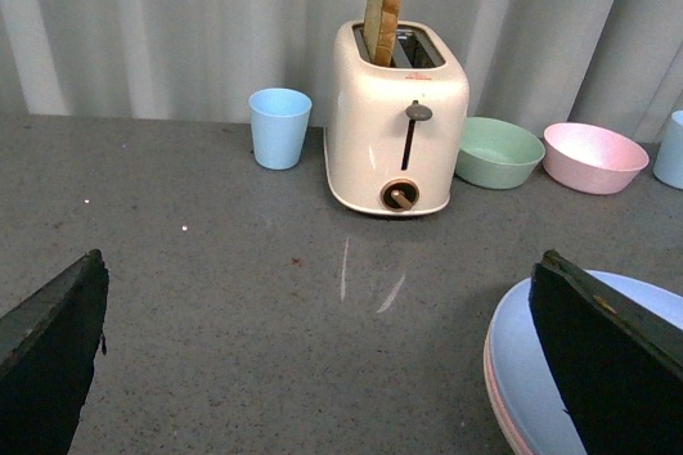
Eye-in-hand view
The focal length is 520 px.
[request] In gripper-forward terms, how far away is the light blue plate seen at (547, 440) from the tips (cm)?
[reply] 12.8 centimeters.
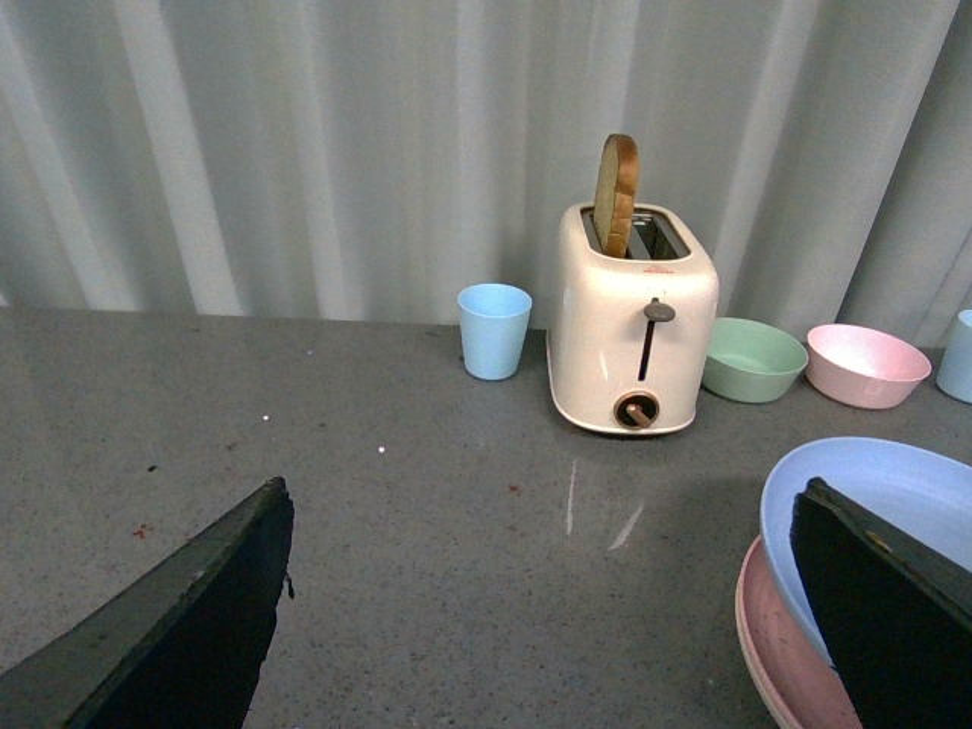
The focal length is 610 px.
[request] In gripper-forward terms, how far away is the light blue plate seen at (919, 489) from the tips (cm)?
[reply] 23.5 centimeters.
